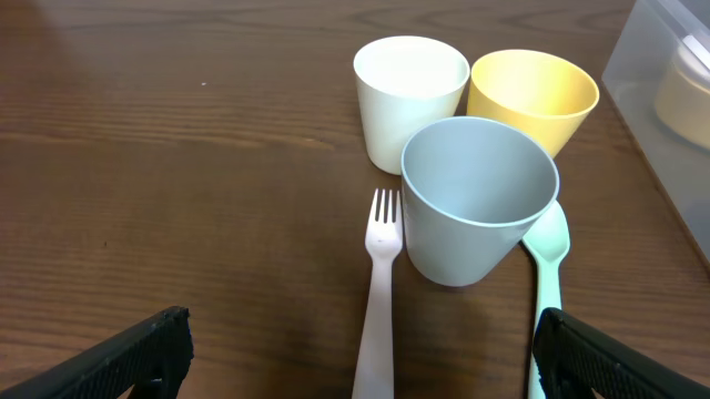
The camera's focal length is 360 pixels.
How far above or below the gripper's pointing line does the yellow cup seen at (534, 92) sit in the in-hand camera in centimetres? Use signs: + is down. -2.8
Determine whether the gripper is lined up with the fork seen at (383, 247) to a tolerance of 3 cm. (Y/N) N.
What's the straight-line gap from fingertip to the grey cup seen at (479, 172) in centimetres? 15.4
if the hand moves 30 cm straight ahead, does it still fall short of the yellow cup seen at (534, 92)
(Y/N) N.
Is the fork seen at (383, 247) still farther away than 5.7 cm along the line the tool tip is pointing? (Y/N) Y.
How far do I shift left or right to line up with the yellow cup seen at (534, 92) in centimetres? Positive means left. -12.7
